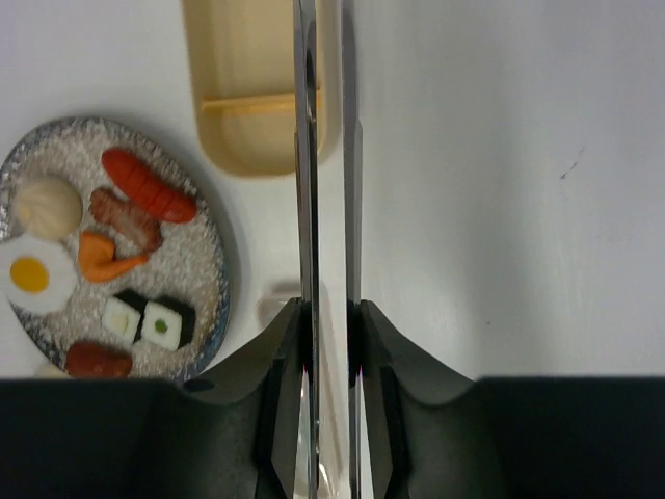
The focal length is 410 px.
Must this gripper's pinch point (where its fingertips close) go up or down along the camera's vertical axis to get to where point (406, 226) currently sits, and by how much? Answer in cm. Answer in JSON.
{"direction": "up", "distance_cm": 4.1}

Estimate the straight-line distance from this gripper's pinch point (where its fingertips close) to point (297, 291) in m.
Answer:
0.21

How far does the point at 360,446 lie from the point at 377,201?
0.684ft

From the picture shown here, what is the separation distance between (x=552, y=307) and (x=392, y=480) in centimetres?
27.9

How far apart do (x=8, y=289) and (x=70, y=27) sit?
26.7cm

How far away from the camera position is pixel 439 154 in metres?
0.30

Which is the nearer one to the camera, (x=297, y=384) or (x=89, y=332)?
(x=297, y=384)

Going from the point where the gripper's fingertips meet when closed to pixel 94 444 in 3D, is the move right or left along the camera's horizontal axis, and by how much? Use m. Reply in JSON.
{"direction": "left", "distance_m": 0.017}

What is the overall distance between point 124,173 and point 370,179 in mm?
205

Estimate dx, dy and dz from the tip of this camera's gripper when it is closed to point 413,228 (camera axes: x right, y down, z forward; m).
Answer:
(0.061, -0.039, 0.168)

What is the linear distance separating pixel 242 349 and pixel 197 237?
0.933 feet

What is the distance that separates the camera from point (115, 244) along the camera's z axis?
0.39 m

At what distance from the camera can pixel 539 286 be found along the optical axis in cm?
30.3

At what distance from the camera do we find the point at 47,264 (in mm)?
403

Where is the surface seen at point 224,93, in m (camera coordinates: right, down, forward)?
(-0.089, -0.128, 0.322)

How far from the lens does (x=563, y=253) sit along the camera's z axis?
0.29 metres

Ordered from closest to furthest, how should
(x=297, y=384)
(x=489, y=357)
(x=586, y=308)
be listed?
(x=297, y=384), (x=586, y=308), (x=489, y=357)

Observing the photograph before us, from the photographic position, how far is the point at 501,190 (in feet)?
0.96

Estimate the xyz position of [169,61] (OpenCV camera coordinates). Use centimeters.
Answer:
(-13.8, -15.9, 33.5)

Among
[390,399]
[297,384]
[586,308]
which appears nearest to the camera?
[390,399]

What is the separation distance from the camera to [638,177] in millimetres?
270

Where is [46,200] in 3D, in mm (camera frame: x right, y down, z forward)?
(-260, -48, 360)

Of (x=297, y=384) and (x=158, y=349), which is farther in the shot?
(x=158, y=349)

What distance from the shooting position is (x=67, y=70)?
361 millimetres

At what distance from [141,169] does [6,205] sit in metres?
0.18

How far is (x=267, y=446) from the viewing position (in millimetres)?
67

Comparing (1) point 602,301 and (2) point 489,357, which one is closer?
(1) point 602,301
